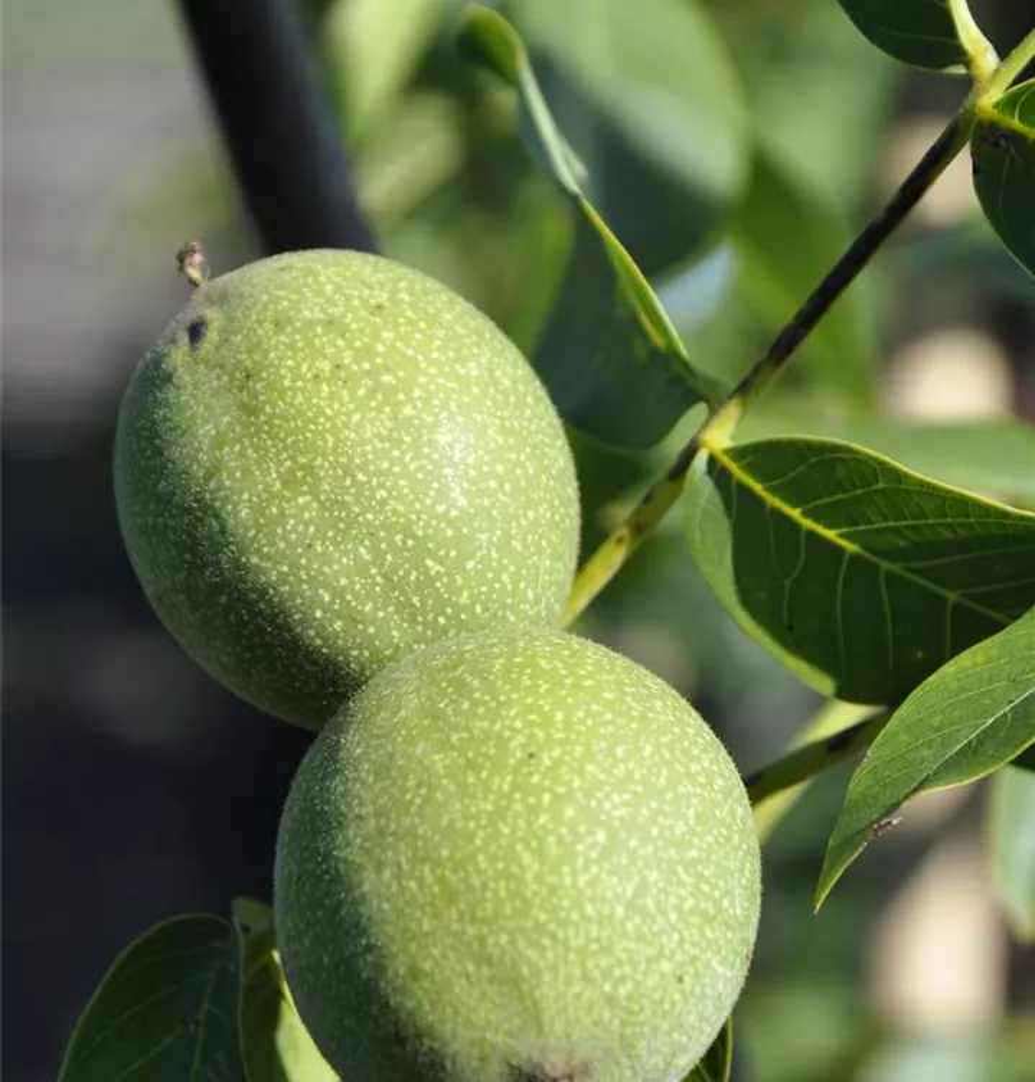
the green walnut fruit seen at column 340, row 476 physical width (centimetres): 4.5
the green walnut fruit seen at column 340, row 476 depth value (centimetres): 24.6
